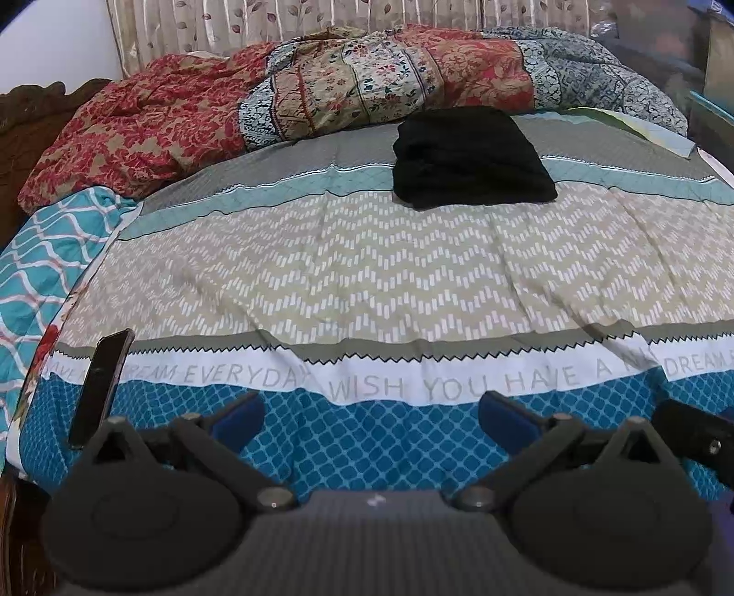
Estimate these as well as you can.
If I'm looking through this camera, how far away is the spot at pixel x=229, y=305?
about 33.5 centimetres
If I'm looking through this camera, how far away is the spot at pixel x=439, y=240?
about 38.4 centimetres
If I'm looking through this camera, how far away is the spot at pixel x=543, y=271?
about 32.2 centimetres
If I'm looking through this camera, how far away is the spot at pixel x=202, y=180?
about 60.4 centimetres
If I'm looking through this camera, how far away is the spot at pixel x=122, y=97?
about 66.1 centimetres
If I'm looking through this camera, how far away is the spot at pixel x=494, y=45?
about 56.2 centimetres
